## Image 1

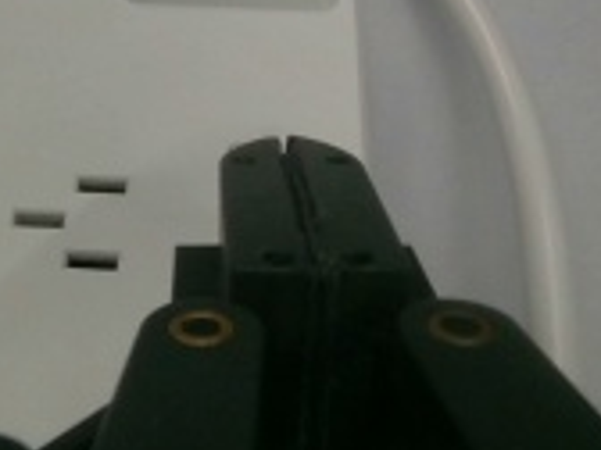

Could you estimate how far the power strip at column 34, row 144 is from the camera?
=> 0.122 meters
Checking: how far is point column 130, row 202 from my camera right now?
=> 0.120 meters
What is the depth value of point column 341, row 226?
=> 0.086 meters
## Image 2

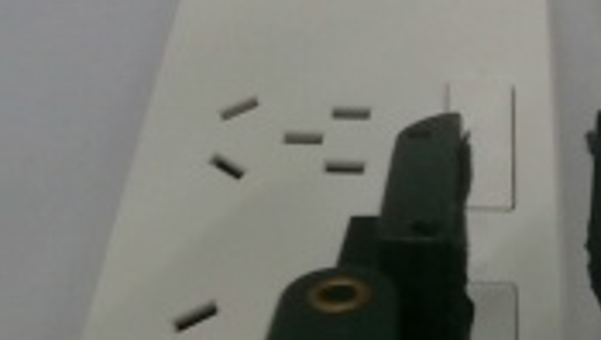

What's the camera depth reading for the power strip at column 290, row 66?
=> 0.164 meters
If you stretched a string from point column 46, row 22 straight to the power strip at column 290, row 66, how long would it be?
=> 0.085 meters
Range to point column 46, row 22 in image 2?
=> 0.216 meters
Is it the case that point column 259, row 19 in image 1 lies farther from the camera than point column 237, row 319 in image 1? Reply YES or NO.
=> YES
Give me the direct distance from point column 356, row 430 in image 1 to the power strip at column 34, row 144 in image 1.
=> 0.072 meters
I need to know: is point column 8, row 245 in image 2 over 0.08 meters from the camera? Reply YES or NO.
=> YES
